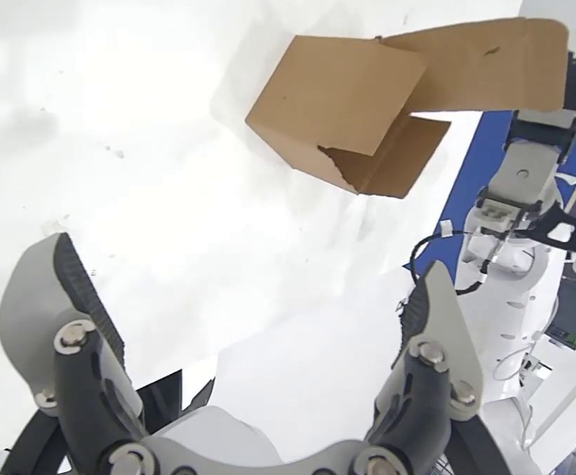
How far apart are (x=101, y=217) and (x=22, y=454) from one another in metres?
0.184

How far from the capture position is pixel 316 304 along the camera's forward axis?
491mm

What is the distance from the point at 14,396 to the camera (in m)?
0.230

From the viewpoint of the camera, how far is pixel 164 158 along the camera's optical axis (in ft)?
0.784

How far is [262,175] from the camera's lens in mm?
312

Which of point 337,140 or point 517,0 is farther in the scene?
point 517,0

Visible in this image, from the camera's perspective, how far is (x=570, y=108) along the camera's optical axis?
0.253 m

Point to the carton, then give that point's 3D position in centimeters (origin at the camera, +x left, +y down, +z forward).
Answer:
(338, 109), at (-3.3, -8.4, 22.7)

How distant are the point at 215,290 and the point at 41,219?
0.174m

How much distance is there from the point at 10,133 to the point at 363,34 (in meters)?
0.300

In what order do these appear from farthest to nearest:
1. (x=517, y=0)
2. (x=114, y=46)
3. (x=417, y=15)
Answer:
(x=517, y=0) → (x=417, y=15) → (x=114, y=46)

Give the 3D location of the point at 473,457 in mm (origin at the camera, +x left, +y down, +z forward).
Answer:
(-40, 47, 72)

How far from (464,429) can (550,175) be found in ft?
0.949

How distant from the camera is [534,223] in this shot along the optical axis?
349mm

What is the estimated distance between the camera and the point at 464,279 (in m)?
0.409

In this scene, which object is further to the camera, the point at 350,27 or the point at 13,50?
the point at 350,27

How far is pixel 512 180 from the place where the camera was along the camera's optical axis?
30.0 cm

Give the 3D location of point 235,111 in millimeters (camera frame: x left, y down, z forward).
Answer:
(41, -99, 263)
